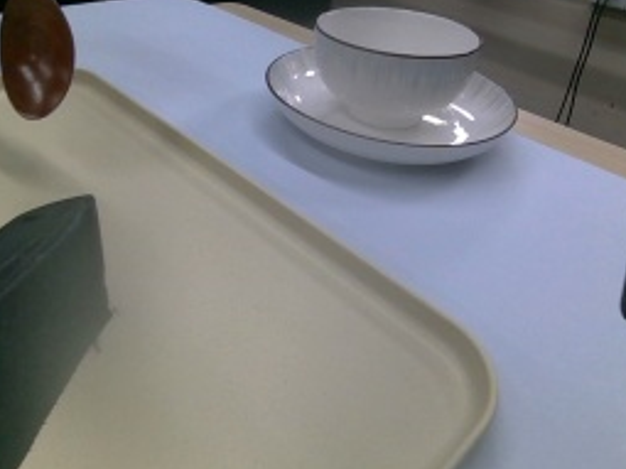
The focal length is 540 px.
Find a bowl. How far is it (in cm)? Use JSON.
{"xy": [391, 84], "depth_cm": 33.1}
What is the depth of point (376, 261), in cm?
26.8
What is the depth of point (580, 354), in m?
0.228
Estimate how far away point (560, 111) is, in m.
1.460
